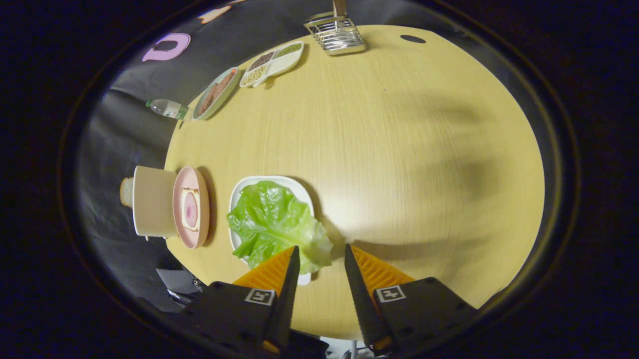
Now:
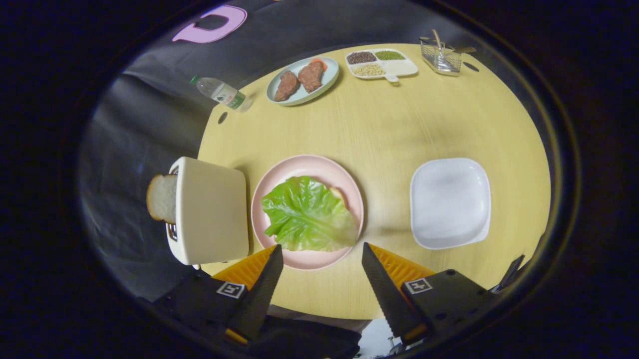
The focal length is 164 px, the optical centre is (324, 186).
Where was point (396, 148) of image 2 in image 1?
[235, 160]
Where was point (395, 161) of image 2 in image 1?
[231, 172]
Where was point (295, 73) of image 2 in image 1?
[216, 86]
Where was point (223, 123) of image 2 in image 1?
[180, 129]
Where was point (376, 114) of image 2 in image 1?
[236, 126]
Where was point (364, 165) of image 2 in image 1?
[216, 175]
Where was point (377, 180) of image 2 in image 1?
[220, 189]
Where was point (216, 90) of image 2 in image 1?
[165, 109]
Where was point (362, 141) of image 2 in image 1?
[220, 154]
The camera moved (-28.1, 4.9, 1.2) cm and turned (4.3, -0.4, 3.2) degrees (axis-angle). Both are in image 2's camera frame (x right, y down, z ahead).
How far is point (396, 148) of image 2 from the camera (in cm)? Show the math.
Same point in image 1: (235, 160)
Lens distortion: too large to triangulate
Estimated depth ≈ 25.2 cm
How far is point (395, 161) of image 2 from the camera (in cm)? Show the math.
Same point in image 1: (231, 172)
Lens distortion: too large to triangulate
Estimated depth ≈ 24.9 cm
